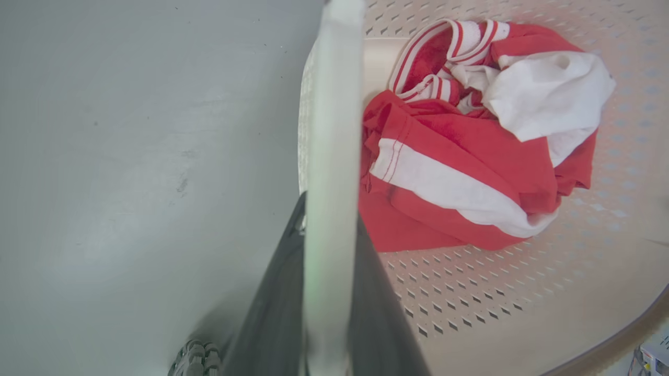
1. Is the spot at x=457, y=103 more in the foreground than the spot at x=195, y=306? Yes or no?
Yes
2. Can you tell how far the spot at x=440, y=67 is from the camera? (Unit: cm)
Roughly 24.3 centimeters
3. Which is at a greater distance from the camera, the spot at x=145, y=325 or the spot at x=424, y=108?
The spot at x=145, y=325
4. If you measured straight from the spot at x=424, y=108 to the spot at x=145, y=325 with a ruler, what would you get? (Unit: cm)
Roughly 44.5 centimeters
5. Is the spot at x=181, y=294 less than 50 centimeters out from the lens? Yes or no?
Yes
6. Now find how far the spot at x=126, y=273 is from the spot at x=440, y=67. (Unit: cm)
Roughly 43.5 centimeters
